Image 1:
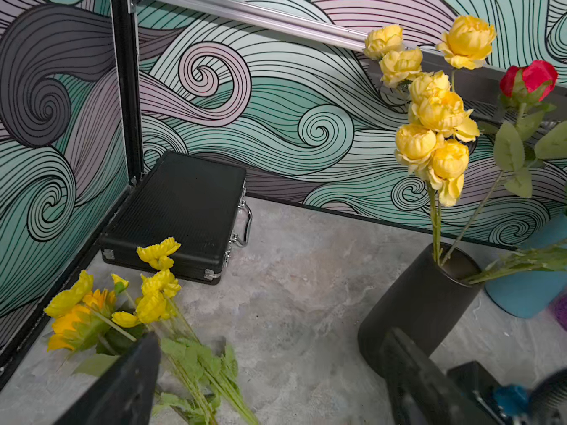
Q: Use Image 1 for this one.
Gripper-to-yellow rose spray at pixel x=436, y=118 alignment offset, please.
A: 0.174 m to the right, 0.007 m up
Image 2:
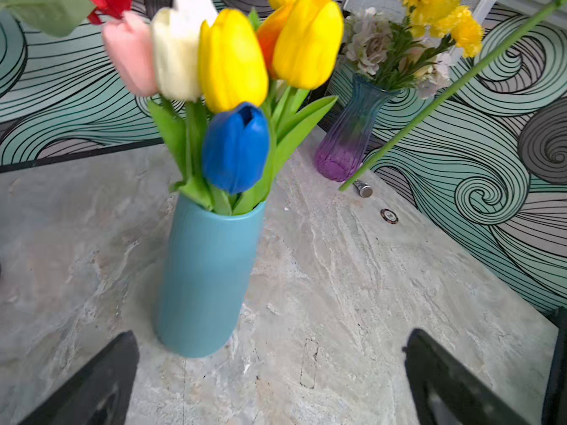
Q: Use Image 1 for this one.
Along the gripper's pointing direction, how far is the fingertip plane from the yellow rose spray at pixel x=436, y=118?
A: Approx. 0.229 m
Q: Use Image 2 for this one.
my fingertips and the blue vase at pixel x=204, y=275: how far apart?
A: Approx. 0.167 m
